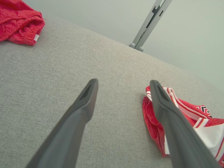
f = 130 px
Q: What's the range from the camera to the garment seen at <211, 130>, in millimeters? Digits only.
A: 220
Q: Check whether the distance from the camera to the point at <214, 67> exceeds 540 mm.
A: yes
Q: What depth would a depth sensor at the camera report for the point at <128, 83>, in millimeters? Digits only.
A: 332
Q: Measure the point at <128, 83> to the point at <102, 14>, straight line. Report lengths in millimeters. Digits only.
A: 597
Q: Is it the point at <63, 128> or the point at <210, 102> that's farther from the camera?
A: point at <210, 102>
